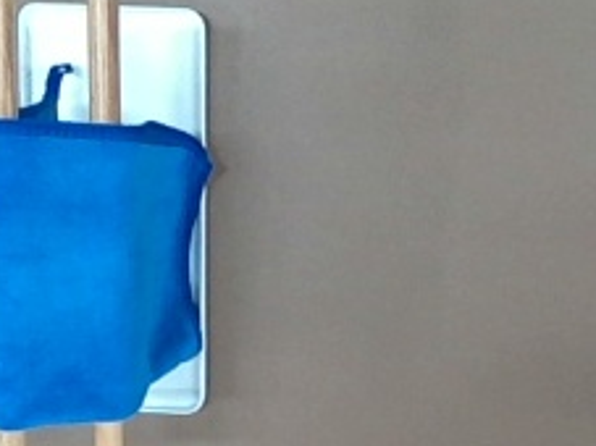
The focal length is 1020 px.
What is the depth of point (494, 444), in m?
0.64
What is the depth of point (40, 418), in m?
0.51
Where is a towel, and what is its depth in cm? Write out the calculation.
Location: (87, 211)
Edges: (91, 124), (91, 421)
Size in pixels = 421 - 124 = 297 px
Actual size ≈ 14.9 cm
Distance = focal length · actual size / size in pixels = 1020 · 14.9 / 297 = 51.2 cm
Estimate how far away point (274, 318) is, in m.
0.62
